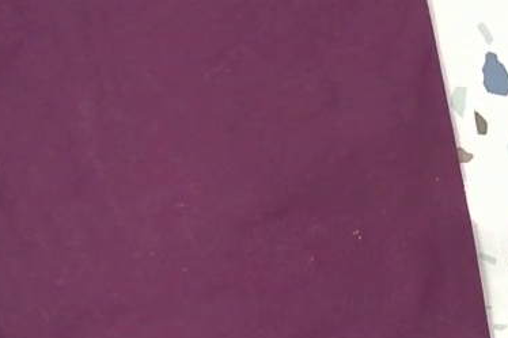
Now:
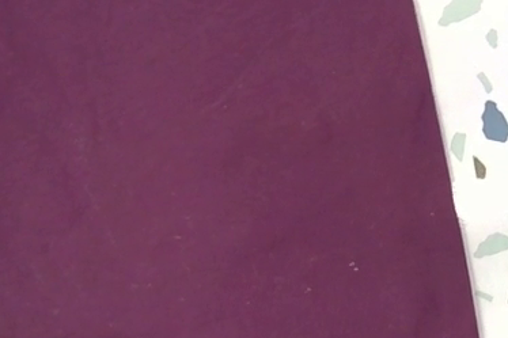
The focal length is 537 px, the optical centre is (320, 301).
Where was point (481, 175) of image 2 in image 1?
[482, 131]
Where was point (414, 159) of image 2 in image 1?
[414, 115]
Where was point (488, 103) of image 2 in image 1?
[488, 55]
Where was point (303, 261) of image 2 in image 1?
[303, 223]
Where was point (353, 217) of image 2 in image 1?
[353, 177]
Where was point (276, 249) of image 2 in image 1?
[276, 211]
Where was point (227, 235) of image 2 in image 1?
[227, 198]
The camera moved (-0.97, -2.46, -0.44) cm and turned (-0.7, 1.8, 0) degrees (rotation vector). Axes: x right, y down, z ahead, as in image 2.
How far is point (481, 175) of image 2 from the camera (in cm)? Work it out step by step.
Same point in image 1: (482, 131)
Lens distortion: small
Corrected for the turn = (482, 131) rotated by (0.7, -1.8, 0) degrees = (464, 125)
Shift in y = 125 - 175 = -50 px
Pixels from centre = 125 - 301 = -176 px
Depth = (focal length * move down - pixels from centre * move ahead) / shift = (537 * (-2.46) - (-176) * (-0.44)) / (-50) = (-1321.02 - 77.44) / (-50) = -1398.46 / (-50) = 28.0 cm
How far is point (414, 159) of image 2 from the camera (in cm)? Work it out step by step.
Same point in image 1: (414, 115)
Lens distortion: small
Corrected for the turn = (414, 115) rotated by (0.7, -1.8, 0) degrees = (397, 109)
Shift in y = 109 - 159 = -50 px
Pixels from centre = 109 - 301 = -192 px
Depth = (focal length * move down - pixels from centre * move ahead) / shift = (537 * (-2.46) - (-192) * (-0.44)) / (-50) = (-1321.02 - 84.48) / (-50) = -1405.5 / (-50) = 28.1 cm
